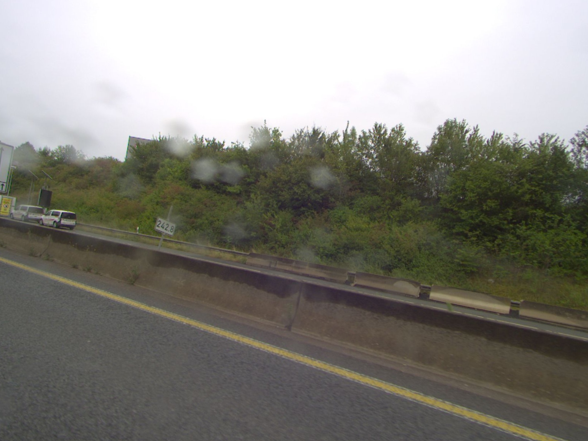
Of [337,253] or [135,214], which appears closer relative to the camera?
[337,253]

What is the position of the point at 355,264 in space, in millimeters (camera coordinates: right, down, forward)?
(4559, 3143, 28075)

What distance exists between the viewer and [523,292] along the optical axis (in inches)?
944

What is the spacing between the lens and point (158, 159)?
5846 cm

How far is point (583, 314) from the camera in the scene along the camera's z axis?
58.6ft

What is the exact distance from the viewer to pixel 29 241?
10.9 meters

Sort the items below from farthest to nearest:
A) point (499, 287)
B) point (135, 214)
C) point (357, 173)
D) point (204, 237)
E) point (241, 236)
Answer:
point (135, 214)
point (357, 173)
point (204, 237)
point (241, 236)
point (499, 287)

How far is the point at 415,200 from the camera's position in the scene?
33.5m

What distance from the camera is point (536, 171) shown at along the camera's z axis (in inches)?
1089

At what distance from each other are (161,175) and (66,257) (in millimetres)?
44020

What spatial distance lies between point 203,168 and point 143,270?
39062mm

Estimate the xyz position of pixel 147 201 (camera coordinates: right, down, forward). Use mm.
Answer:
(-17636, -2220, 45709)

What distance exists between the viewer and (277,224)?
34262 millimetres

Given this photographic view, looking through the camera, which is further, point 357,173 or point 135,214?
point 135,214

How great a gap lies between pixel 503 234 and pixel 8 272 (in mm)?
29444

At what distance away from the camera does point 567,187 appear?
27.0 metres

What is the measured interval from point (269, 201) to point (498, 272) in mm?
21200

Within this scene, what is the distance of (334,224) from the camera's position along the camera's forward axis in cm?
3308

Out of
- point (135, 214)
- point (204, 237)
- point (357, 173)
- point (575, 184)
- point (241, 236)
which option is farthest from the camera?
point (135, 214)

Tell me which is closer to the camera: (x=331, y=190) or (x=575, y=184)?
(x=575, y=184)

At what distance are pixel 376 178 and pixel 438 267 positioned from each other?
50.6 feet

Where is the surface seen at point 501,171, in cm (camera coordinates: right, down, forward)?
(1662, -371, 3036)

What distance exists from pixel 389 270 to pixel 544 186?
1213 centimetres
